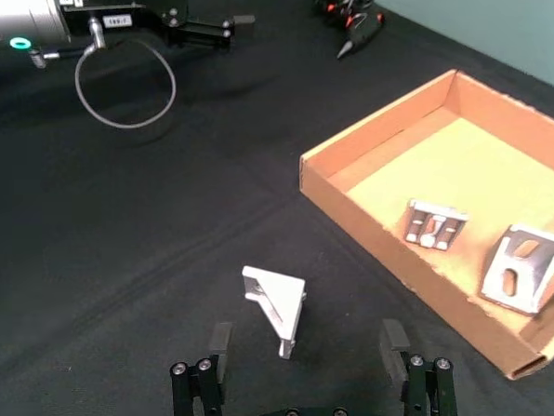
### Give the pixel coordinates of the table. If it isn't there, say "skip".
(123, 248)

